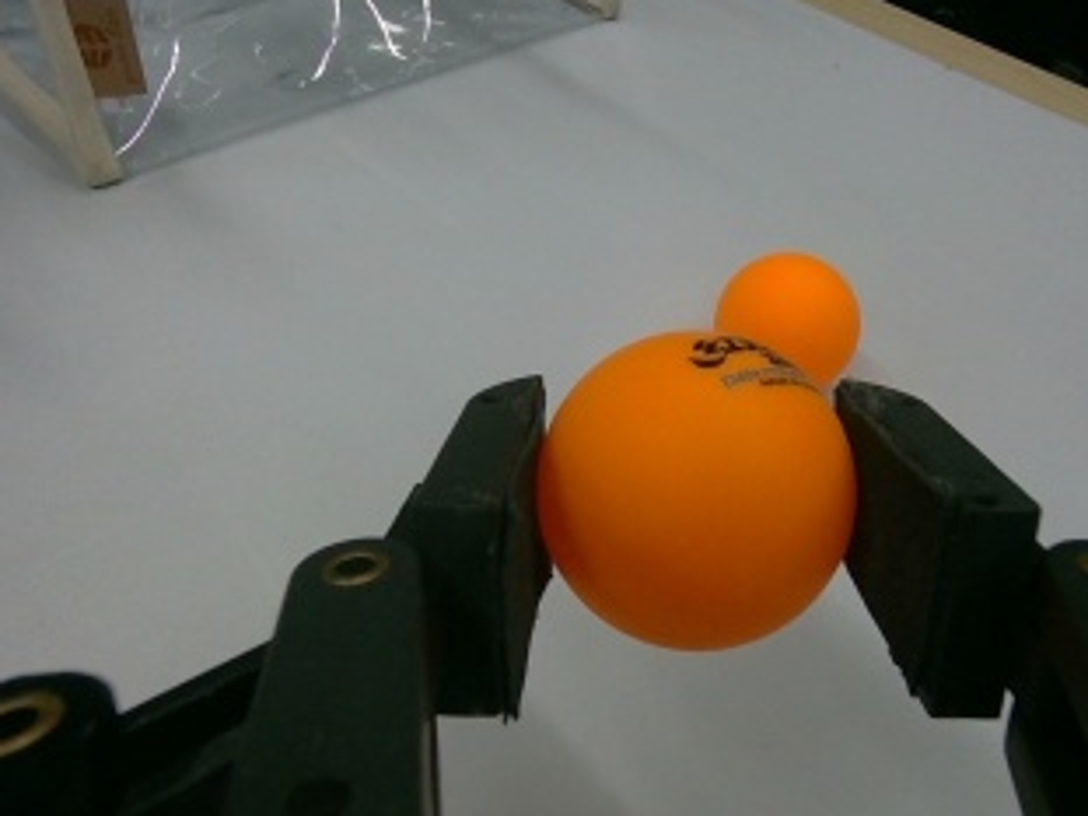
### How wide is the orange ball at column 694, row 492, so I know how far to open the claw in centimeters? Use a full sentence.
The estimated width of the orange ball at column 694, row 492 is 3.5 centimeters.

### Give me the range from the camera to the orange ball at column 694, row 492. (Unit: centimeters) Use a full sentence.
Measured from the camera, the orange ball at column 694, row 492 is 7.8 centimeters away.

